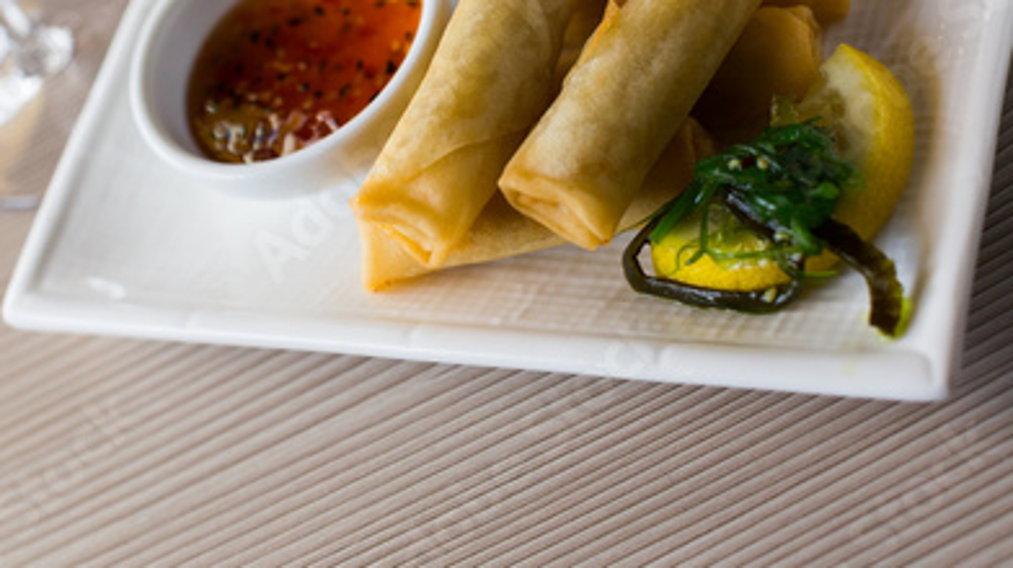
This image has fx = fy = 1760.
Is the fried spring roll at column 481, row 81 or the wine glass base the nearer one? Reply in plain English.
The fried spring roll is closer.
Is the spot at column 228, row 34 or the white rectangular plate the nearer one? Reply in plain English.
The white rectangular plate is closer.
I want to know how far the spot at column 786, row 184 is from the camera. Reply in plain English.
Depth: 33.7 centimetres.
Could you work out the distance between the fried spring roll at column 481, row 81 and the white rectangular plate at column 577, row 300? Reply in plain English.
Best guess: 5.2 centimetres.
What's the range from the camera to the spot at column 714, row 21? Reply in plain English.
Depth: 36.7 centimetres.
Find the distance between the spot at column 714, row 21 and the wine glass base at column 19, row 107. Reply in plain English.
Around 22.6 centimetres, point to point.
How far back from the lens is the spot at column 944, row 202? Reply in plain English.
It's about 34.1 centimetres away.
